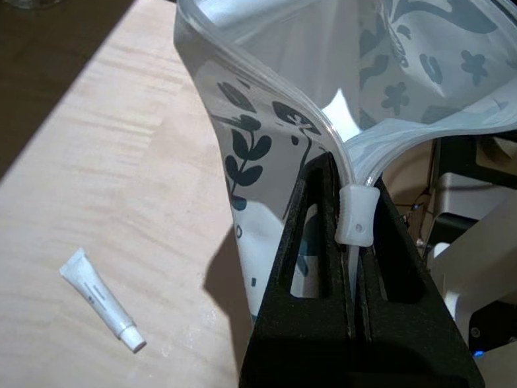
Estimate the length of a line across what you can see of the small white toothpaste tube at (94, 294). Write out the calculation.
Physical span ≈ 7.4 cm
Endpoints: (69, 258), (135, 352)
Apparent span = sqrt((135 - 69)^2 + (352 - 258)^2) = 115 px
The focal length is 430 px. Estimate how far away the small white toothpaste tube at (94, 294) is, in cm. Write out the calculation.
Depth = focal length * physical span / apparent span = 430 * 7.4 / 115 = 27.7 cm
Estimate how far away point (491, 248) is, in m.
0.30
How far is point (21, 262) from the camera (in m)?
0.27
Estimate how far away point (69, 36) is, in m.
0.36
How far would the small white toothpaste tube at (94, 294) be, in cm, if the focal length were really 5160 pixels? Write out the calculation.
Depth = focal length * physical span / apparent span = 5160 * 7.4 / 115 = 332.0 cm
